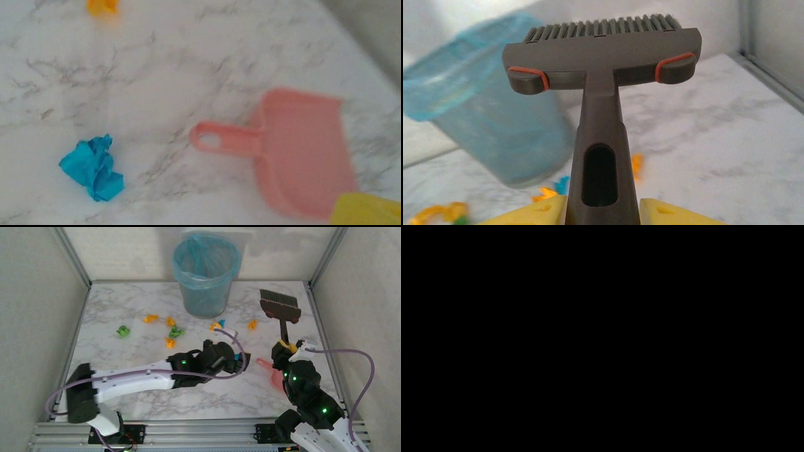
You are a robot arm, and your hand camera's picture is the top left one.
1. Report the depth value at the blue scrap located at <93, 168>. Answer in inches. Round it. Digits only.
12
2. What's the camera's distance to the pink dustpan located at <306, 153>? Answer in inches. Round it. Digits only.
15
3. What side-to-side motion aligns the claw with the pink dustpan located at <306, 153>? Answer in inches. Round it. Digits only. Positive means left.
-6
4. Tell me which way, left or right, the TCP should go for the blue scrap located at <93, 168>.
left
